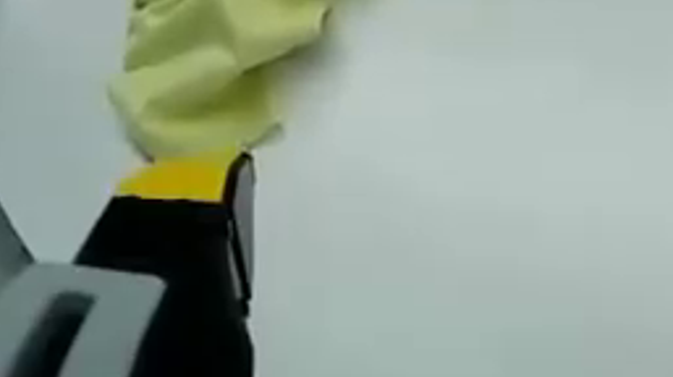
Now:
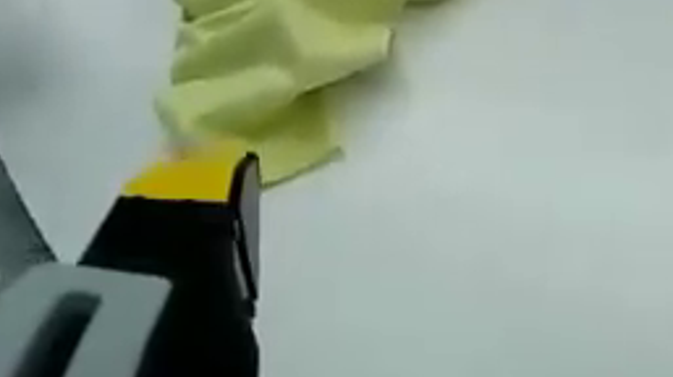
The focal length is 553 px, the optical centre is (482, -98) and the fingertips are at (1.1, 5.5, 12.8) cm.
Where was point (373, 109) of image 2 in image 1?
[311, 84]
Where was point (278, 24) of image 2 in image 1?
[218, 5]
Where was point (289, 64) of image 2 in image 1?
[230, 44]
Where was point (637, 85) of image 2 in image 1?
[569, 51]
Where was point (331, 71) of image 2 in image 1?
[269, 49]
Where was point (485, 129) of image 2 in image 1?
[419, 100]
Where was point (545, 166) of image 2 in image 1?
[478, 136]
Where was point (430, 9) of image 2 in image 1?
out of view
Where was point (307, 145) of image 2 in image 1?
[249, 123]
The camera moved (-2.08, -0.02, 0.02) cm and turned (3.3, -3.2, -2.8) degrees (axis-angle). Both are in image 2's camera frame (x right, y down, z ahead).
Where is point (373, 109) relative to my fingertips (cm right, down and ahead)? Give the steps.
Match in image 1: (311, 84)
Lens distortion: too large to triangulate
Depth ≈ 23.9 cm
Right of the camera ≈ -5.1 cm
Down from the camera ≈ 9.6 cm
Offset = (right, down, depth) - fingertips = (-5.1, 9.6, 23.9) - (1.1, 5.5, 12.8) = (-6.2, 4.1, 11.1) cm
Between the fingers? no
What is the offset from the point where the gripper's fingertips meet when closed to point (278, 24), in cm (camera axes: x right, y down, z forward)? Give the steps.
Match in image 1: (218, 5)
Lens distortion: too large to triangulate
Depth ≈ 24.0 cm
Right of the camera ≈ -9.5 cm
Down from the camera ≈ 5.7 cm
Offset = (right, down, depth) - fingertips = (-9.5, 5.7, 24.0) - (1.1, 5.5, 12.8) = (-10.6, 0.2, 11.2) cm
Between the fingers? no
